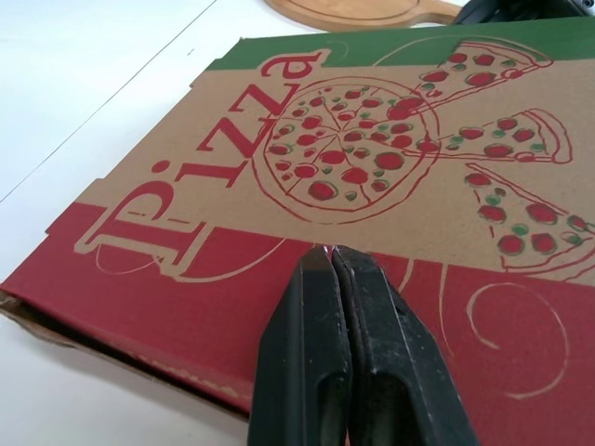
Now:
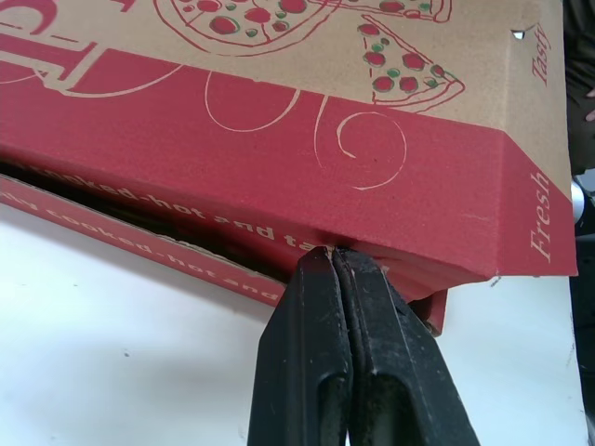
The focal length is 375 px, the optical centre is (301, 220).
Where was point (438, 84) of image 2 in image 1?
[583, 240]
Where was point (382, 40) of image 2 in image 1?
[496, 190]
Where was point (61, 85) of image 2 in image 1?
[175, 271]
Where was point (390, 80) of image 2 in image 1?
[519, 239]
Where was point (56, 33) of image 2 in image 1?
[172, 216]
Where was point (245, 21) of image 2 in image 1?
[343, 184]
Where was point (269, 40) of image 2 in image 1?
[370, 202]
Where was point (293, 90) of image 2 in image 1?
[405, 260]
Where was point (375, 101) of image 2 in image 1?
[506, 268]
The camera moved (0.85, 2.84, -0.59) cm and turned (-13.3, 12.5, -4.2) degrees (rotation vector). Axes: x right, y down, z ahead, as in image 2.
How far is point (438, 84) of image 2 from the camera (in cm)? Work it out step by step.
In image 1: (583, 240)
Lens distortion: small
Without the rotation = (583, 240) rotated by (13.3, -12.5, 4.2) degrees = (474, 171)
Parallax in y = 171 - 84 = 87 px
Pixels from centre = 171 - 220 = -49 px
Depth = (focal length * move down - pixels from centre * move ahead) / parallax = (375 * 2.84 - (-49) * (-0.59)) / 87 = (1065 - 28.91) / 87 = 1036.09 / 87 = 11.9 cm
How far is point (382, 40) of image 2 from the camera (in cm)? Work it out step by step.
In image 1: (496, 190)
Lens distortion: small
Without the rotation = (496, 190) rotated by (13.3, -12.5, 4.2) degrees = (411, 117)
Parallax in y = 117 - 40 = 77 px
Pixels from centre = 117 - 220 = -103 px
Depth = (focal length * move down - pixels from centre * move ahead) / parallax = (375 * 2.84 - (-103) * (-0.59)) / 77 = (1065 - 60.77) / 77 = 1004.23 / 77 = 13.0 cm
